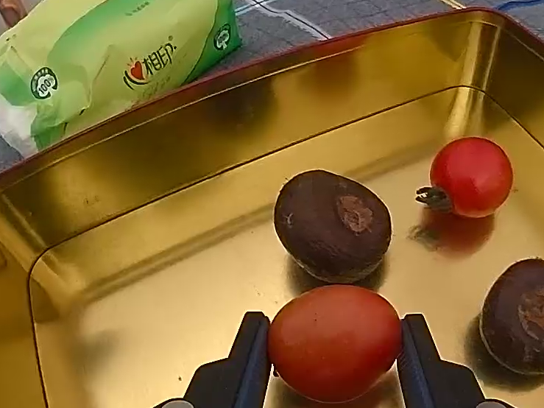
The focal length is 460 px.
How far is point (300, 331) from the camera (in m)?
0.106
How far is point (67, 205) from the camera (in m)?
0.160
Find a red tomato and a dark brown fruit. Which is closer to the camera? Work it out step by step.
Red tomato: at (336, 338), depth: about 10.4 cm
Dark brown fruit: at (536, 314), depth: about 12.6 cm
Depths: 10.4 < 12.6
Closer to the camera: red tomato
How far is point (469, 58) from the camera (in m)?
0.203
